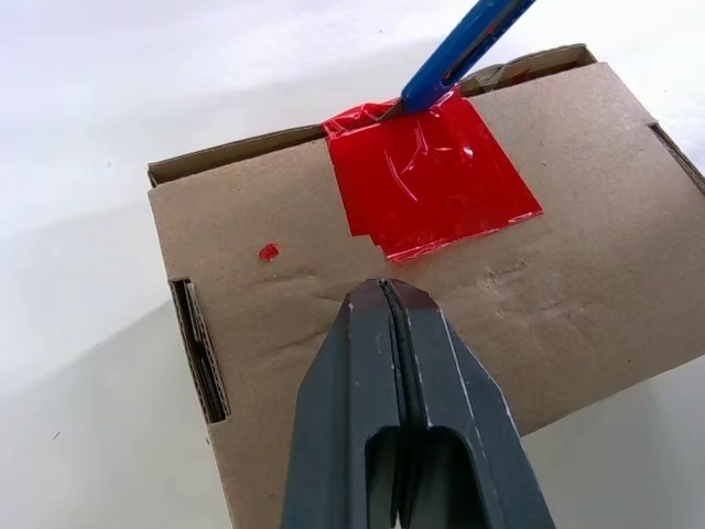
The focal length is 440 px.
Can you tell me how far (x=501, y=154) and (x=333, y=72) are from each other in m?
0.127

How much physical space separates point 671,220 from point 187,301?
0.417 ft

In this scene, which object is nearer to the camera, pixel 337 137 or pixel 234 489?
pixel 234 489

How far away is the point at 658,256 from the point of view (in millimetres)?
112

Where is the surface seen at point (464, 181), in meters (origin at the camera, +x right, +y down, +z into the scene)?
(0.031, -0.023, 0.118)

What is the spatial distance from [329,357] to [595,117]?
11.5 centimetres

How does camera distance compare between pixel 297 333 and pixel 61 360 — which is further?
pixel 61 360

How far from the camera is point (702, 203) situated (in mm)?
117

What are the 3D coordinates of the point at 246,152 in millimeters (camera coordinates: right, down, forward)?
(-30, -32, 122)

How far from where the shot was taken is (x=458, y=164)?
0.394 feet

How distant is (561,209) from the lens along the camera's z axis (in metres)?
0.119

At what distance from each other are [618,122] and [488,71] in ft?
0.138

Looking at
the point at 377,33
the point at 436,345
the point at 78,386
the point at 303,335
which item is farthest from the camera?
the point at 377,33

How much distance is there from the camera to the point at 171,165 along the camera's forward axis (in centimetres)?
11.8

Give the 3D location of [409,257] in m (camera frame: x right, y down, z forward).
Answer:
(0.015, -0.002, 0.111)

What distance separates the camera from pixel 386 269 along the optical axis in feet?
0.356

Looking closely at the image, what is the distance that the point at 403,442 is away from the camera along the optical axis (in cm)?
6.0

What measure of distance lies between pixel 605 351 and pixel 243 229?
9.3 centimetres

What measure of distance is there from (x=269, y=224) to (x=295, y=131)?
0.097ft

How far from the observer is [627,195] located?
0.120 meters

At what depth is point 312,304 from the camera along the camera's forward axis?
104 millimetres

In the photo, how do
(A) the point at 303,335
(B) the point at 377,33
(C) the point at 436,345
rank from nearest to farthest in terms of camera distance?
(C) the point at 436,345
(A) the point at 303,335
(B) the point at 377,33

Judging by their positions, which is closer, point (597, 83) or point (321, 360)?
point (321, 360)
